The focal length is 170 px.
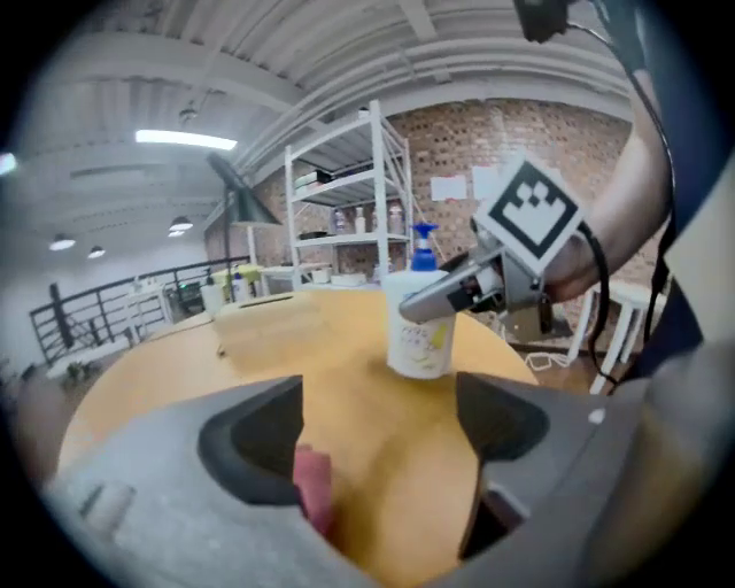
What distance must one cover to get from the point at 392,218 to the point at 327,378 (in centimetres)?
140.1

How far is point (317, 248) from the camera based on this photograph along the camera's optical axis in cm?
216.9

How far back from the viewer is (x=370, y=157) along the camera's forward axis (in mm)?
1478

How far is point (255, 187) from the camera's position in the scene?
258.7cm

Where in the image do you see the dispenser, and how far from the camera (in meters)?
(420, 335), 0.193 meters

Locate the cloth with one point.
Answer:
(312,487)

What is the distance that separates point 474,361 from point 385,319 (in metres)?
0.24

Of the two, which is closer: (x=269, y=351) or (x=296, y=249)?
(x=269, y=351)

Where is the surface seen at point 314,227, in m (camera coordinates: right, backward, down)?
(-0.802, -2.120, -0.832)

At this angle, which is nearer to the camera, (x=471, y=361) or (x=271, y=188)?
(x=471, y=361)

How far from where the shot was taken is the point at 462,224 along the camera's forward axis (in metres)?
1.32

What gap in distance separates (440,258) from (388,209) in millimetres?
661

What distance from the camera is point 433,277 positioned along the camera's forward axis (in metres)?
0.18

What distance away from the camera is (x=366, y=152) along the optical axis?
1.35m

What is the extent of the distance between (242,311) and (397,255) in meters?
1.50

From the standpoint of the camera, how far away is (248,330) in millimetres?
300

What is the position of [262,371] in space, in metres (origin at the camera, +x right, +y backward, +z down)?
(-0.191, -0.247, 0.137)

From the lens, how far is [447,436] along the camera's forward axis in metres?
0.15

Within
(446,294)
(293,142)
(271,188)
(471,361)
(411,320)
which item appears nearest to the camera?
(446,294)
